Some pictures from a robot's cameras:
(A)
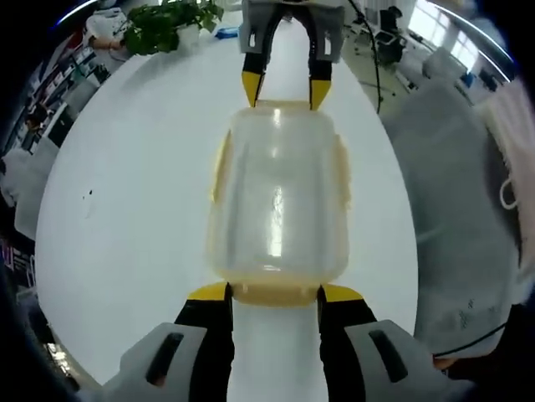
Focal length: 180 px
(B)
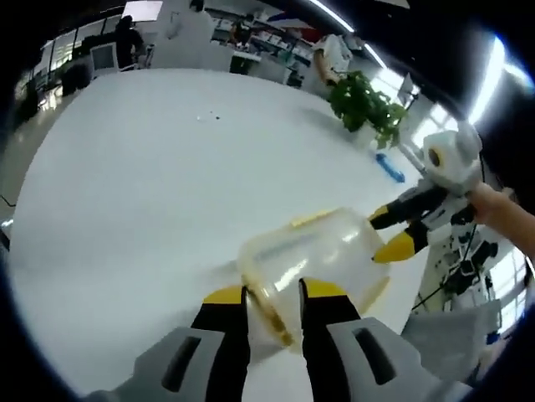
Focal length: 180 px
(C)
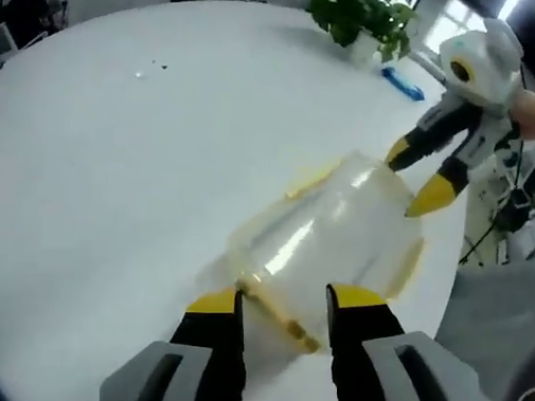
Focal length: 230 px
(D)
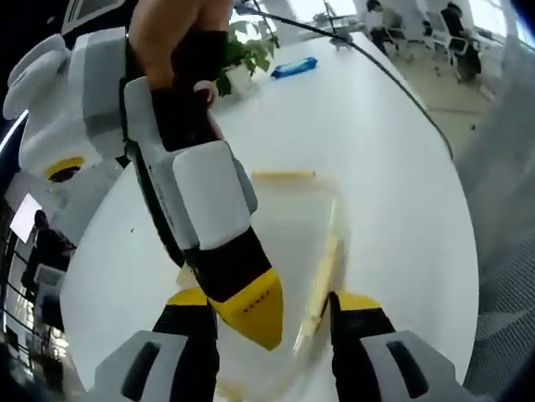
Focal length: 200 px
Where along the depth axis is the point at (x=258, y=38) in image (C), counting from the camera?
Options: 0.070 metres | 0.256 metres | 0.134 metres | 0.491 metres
0.491 metres
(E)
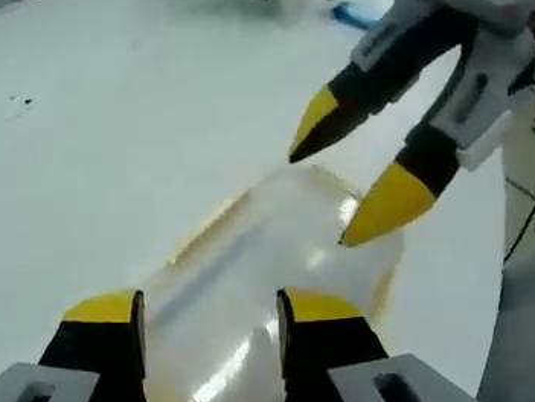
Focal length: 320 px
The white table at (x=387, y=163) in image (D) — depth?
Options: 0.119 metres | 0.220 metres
0.220 metres
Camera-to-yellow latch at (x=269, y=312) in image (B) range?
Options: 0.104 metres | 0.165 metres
0.104 metres
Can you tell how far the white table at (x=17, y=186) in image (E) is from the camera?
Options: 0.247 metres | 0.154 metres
0.247 metres
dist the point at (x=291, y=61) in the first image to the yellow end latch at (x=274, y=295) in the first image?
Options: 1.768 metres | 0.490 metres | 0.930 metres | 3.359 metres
0.490 metres
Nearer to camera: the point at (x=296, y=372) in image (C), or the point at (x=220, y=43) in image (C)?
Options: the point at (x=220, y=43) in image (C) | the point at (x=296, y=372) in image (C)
the point at (x=296, y=372) in image (C)
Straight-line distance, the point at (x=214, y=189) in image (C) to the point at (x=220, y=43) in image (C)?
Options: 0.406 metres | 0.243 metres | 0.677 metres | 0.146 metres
0.406 metres
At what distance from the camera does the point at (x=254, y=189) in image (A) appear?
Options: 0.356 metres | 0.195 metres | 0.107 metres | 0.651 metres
0.195 metres
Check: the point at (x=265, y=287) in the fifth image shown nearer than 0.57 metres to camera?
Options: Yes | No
Yes
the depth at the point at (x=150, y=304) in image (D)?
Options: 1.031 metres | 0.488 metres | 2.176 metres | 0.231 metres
0.231 metres
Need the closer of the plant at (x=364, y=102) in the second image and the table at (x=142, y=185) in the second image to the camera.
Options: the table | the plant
the table
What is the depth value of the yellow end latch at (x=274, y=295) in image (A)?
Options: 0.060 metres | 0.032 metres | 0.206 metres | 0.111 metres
0.111 metres
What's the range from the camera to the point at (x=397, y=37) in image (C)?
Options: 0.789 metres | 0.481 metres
0.481 metres
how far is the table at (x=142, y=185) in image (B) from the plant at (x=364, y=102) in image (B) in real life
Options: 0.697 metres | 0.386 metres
0.697 metres
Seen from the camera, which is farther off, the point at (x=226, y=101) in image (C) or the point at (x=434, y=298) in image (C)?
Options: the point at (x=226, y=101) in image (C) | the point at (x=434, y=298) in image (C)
the point at (x=226, y=101) in image (C)
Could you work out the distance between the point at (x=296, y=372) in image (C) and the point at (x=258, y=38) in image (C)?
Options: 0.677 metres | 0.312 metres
0.677 metres
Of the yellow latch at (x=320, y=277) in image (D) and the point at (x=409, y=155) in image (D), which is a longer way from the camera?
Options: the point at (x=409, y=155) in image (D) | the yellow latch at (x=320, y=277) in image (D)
the point at (x=409, y=155) in image (D)
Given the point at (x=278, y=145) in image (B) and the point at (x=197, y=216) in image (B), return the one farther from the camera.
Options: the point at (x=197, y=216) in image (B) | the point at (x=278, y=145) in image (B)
the point at (x=278, y=145) in image (B)
